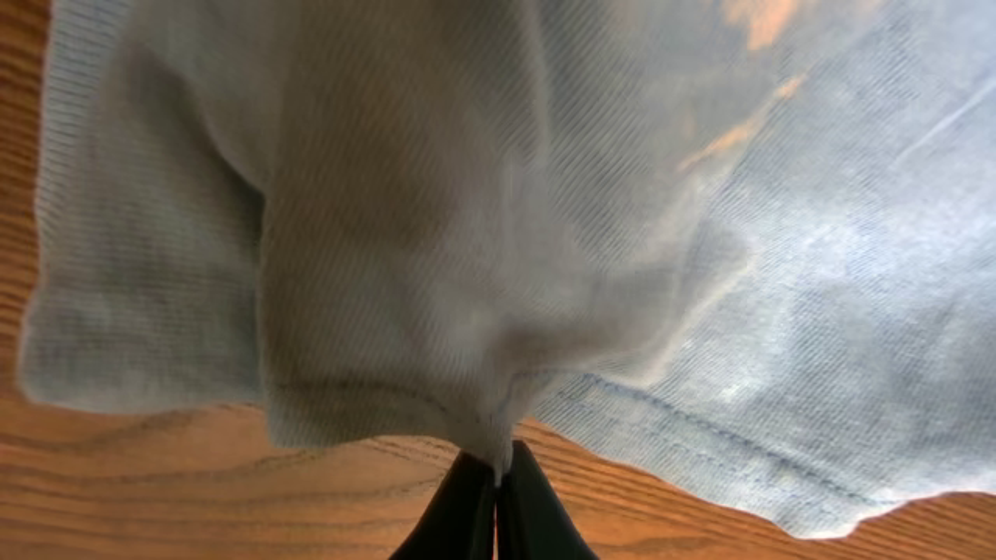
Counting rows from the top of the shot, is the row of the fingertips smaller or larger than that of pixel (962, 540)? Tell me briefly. The row number is smaller for the fingertips.
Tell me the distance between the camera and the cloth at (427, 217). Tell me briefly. Estimated at 8.4cm.
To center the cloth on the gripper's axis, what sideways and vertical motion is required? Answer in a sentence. The offset is 1.1cm to the left and 4.5cm up.
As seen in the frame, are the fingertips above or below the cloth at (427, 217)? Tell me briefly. In the frame, the fingertips are below the cloth at (427, 217).
